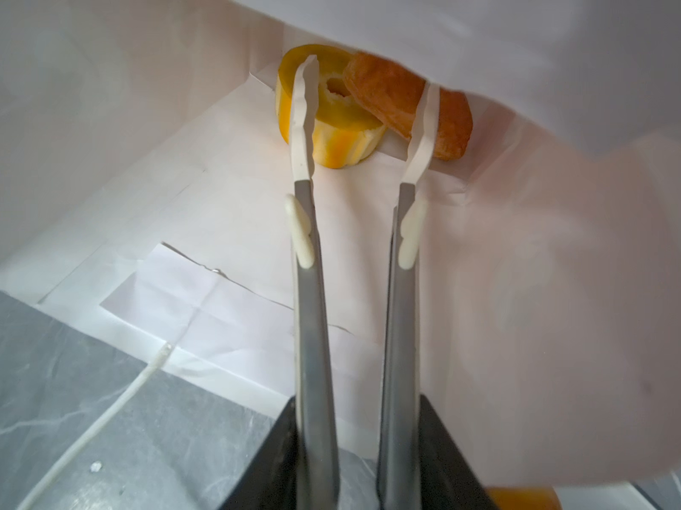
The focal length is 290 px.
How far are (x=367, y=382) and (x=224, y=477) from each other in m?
0.093

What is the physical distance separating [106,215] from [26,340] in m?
0.077

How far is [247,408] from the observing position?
6.92 inches

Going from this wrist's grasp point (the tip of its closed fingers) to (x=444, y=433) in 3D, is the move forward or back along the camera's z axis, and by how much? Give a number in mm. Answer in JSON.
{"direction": "back", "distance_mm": 21}

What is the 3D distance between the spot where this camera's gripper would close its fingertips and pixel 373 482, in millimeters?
111

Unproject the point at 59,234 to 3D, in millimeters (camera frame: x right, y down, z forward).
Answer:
(-178, -13, 193)

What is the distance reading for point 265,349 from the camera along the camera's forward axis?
0.188m

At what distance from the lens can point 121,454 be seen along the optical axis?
161mm

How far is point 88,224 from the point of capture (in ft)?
0.648

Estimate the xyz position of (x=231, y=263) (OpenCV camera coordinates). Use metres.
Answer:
(-0.073, 0.005, 0.201)

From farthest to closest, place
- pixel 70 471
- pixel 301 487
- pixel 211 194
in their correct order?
pixel 211 194
pixel 70 471
pixel 301 487

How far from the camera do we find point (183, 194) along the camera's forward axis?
212mm

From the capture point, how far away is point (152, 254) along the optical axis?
0.644ft

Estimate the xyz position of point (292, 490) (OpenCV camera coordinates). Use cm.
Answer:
(-1.2, 5.6, 7.6)

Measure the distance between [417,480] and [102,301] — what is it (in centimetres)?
19.9

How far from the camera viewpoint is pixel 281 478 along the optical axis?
0.216 feet

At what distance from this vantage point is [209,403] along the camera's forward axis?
0.174m

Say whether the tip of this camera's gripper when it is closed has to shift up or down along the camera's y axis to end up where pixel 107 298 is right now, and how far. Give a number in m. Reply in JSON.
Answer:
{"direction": "up", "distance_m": 0.023}

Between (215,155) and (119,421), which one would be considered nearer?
(119,421)

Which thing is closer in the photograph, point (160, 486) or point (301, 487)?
point (301, 487)

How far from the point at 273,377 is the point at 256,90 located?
0.731 ft

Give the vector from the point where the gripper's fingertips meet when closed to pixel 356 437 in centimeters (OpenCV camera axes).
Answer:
(0.6, 5.7, 8.3)

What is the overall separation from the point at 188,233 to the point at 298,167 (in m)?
0.126

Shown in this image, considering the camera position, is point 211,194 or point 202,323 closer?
point 202,323

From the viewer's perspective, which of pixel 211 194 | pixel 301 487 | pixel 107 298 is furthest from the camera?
pixel 211 194

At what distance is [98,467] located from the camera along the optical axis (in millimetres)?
158

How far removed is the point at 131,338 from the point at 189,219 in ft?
0.254
